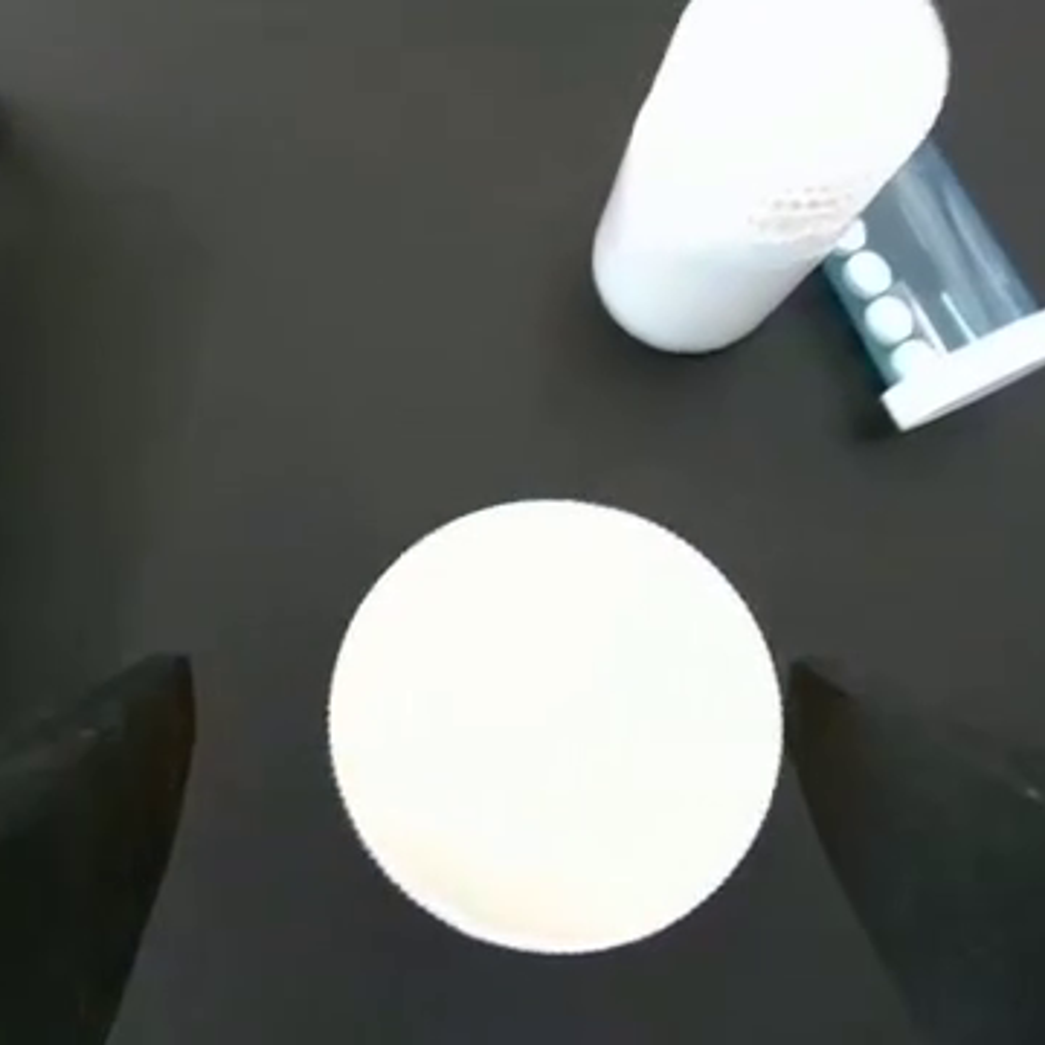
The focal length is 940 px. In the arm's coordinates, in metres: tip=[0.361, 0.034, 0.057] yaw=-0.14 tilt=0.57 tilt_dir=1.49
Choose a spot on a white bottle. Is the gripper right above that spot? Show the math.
White bottle: at (767, 161)
Where the gripper would land: (495, 694)
Gap right in the image ~ 0.034 m
Gap up in the image ~ 0.062 m
Image right, in the arm's axes = (cos(yaw), sin(yaw)) = (cos(-0.14), sin(-0.14)) = (0.990, -0.140)
Image up, in the arm's axes = (-sin(yaw), cos(yaw)) = (0.140, 0.990)
Move = gap right * image right + gap up * image up = 0.034 * (0.990, -0.140) + 0.062 * (0.140, 0.990) = (0.042, 0.057) m
Goal = tip + move = (0.361, 0.034) + (0.042, 0.057) = (0.403, 0.091) m
Length of the move = sqrt(0.042**2 + 0.057**2) = 0.071 m
Lined up (within 0.02 m)? 0.071 >= 0.02, so no
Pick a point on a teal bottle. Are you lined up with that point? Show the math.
Teal bottle: at (939, 277)
Where the gripper would land: (495, 694)
Gap right in the image ~ 0.073 m
Gap up in the image ~ 0.067 m
Image right, in the arm's axes = (cos(yaw), sin(yaw)) = (cos(-0.14), sin(-0.14)) = (0.990, -0.140)
Image up, in the arm's axes = (-sin(yaw), cos(yaw)) = (0.140, 0.990)
Move = gap right * image right + gap up * image up = 0.073 * (0.990, -0.140) + 0.067 * (0.140, 0.990) = (0.082, 0.056) m
Goal = tip + move = (0.361, 0.034) + (0.082, 0.056) = (0.443, 0.090) m
Length of the move = sqrt(0.082**2 + 0.056**2) = 0.099 m
Lined up (within 0.02 m)? 0.099 >= 0.02, so no
